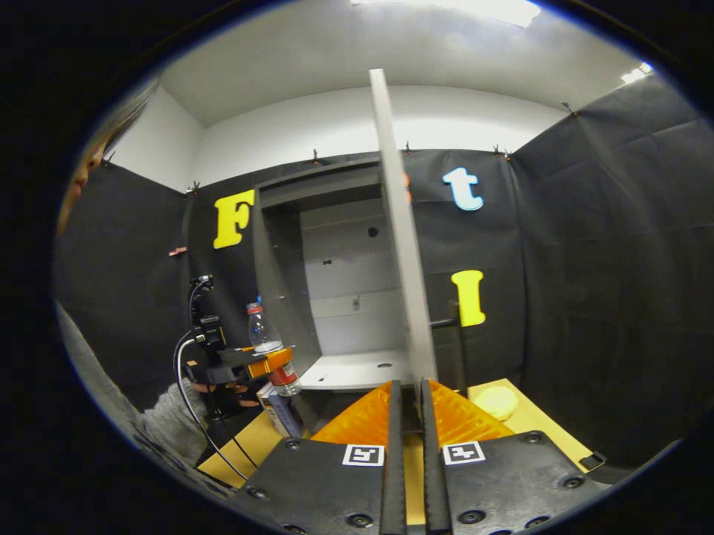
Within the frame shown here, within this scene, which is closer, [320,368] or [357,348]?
[320,368]

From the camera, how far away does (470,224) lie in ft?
3.337

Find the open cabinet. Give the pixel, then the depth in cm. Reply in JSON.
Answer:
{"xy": [344, 297], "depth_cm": 79.0}

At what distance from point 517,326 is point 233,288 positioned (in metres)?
1.402

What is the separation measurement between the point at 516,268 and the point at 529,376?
68.7 cm

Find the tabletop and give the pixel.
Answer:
(545,430)

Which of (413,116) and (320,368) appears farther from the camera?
(413,116)

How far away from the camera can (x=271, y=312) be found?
0.570m

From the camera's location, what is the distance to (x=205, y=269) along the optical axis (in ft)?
3.468

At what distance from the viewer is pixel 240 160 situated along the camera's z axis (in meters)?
1.215

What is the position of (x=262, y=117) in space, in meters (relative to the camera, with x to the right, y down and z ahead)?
(-0.767, -1.218, 1.299)

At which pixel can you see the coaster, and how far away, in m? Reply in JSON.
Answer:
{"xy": [496, 402], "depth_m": 0.539}

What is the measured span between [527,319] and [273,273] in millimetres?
1145

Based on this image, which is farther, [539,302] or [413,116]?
[413,116]

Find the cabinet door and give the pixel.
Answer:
(397, 245)

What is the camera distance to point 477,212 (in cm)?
101.8

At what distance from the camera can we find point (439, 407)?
0.089 m

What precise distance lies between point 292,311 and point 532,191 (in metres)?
1.212

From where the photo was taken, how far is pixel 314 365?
2.302 feet

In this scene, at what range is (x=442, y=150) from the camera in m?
1.069

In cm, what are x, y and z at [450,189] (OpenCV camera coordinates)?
(44.1, -44.4, 104.4)
